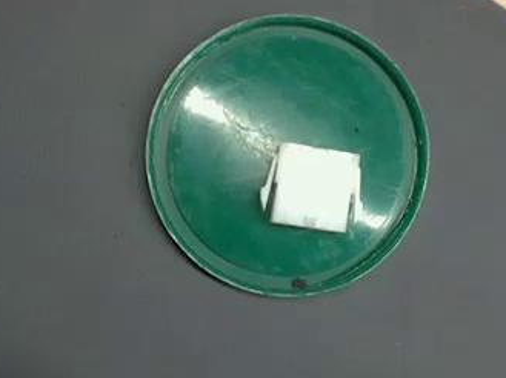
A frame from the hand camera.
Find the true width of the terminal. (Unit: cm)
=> around 2.9 centimetres
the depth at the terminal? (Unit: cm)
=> around 28.3 centimetres
